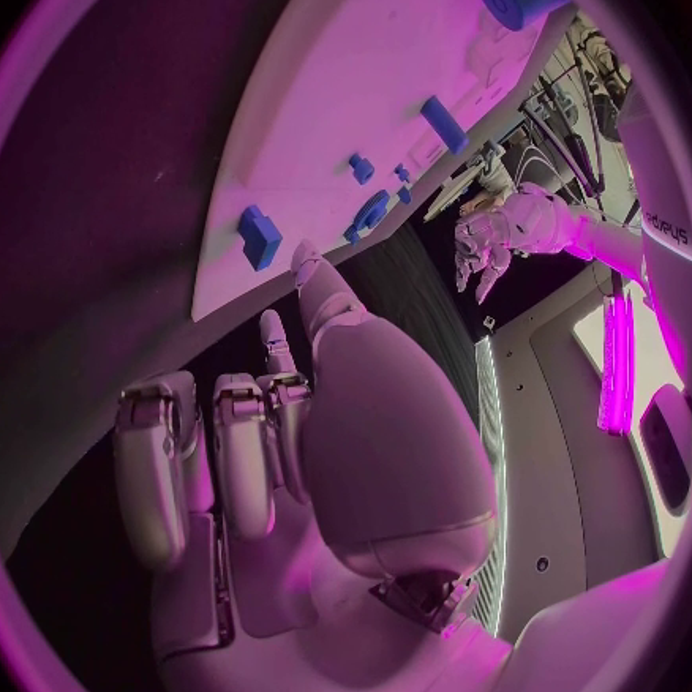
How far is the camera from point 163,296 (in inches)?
4.11

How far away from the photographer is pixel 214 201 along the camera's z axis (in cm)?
8.6

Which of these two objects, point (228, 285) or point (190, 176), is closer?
point (190, 176)

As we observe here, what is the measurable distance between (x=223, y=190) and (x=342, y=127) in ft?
0.218

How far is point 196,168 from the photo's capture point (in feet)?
0.221

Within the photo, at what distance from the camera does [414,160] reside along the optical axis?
0.227m

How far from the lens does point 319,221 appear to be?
203 millimetres

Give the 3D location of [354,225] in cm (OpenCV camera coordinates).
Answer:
(1.4, -13.7, 28.4)

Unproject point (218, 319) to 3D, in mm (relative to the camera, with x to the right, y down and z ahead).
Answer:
(-135, -23, 201)

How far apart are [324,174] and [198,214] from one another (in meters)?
0.077

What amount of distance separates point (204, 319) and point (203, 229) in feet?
0.322

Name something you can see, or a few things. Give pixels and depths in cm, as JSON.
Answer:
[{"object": "small blue block", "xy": [253, 234], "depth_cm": 11.0}]

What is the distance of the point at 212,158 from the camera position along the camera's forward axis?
71 millimetres

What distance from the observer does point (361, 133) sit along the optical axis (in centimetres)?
10.6

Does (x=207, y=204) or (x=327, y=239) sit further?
(x=327, y=239)

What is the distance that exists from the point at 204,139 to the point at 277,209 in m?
0.072

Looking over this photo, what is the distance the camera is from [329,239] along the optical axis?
276 millimetres

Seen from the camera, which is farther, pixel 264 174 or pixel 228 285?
pixel 228 285
